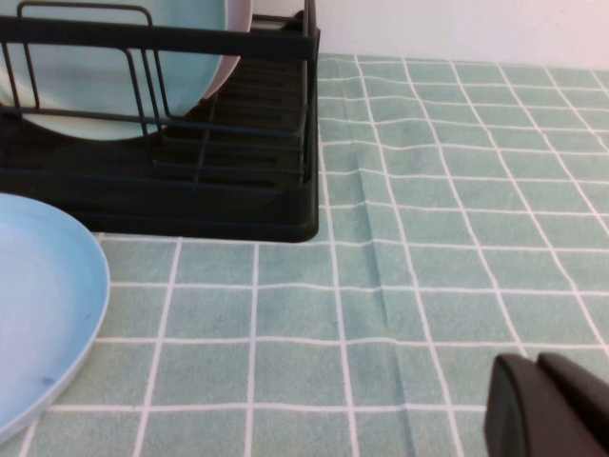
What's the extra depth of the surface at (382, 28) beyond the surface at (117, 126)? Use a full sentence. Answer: The depth gap between the surface at (117, 126) and the farther surface at (382, 28) is 0.182 metres.
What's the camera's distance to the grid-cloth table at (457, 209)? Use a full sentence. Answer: The estimated depth of the grid-cloth table at (457, 209) from the camera is 0.418 metres.
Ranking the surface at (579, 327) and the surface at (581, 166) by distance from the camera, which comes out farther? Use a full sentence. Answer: Between the surface at (579, 327) and the surface at (581, 166), the one lying at greater depth is the surface at (581, 166).
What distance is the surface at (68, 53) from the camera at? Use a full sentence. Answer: Measured from the camera, the surface at (68, 53) is 0.402 metres away.
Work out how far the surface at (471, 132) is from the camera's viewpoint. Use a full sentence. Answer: The camera is separated from the surface at (471, 132) by 0.506 metres.
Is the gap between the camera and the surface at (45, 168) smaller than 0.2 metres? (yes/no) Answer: no
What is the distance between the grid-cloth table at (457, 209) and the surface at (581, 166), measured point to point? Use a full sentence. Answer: distance from the grid-cloth table at (457, 209) to the surface at (581, 166) is roughly 0.140 metres
